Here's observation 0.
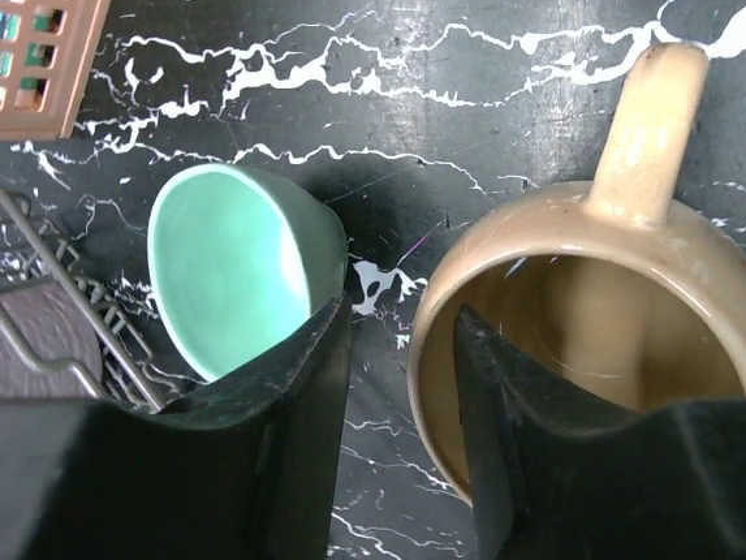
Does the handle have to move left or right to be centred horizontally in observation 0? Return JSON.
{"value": "left"}
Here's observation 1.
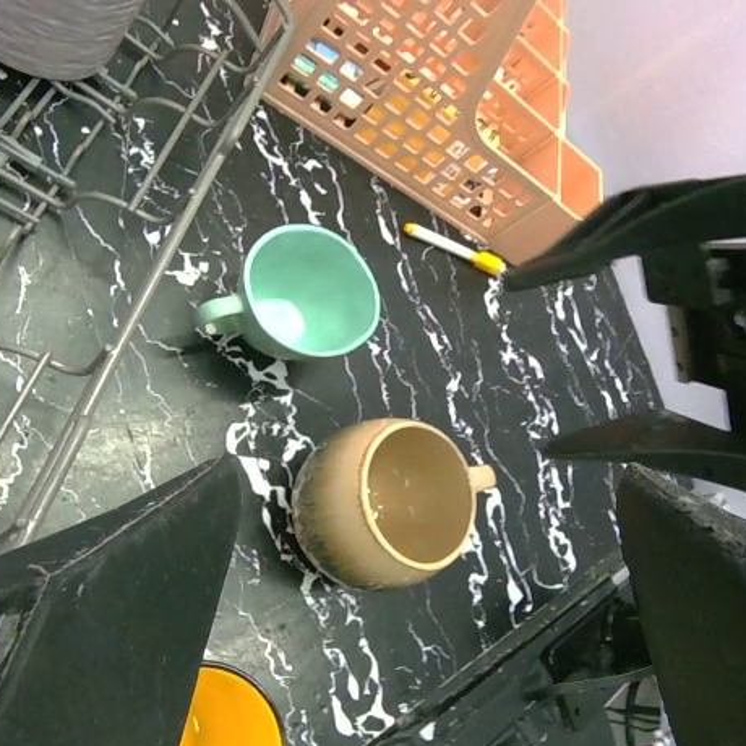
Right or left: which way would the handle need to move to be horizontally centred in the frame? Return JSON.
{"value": "right"}
